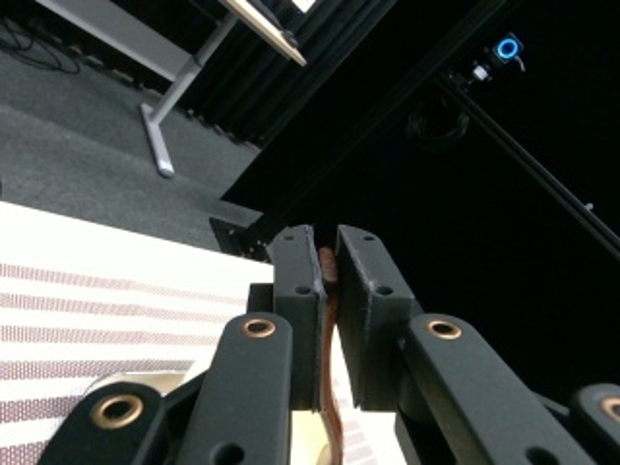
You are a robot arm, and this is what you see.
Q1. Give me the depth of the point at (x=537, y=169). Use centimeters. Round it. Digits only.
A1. 123

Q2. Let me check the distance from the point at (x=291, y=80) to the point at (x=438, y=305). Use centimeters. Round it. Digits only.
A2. 161

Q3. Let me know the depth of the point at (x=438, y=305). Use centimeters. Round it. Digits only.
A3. 141

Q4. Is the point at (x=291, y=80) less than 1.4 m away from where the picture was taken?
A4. no

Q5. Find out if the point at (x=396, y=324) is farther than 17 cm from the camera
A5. no

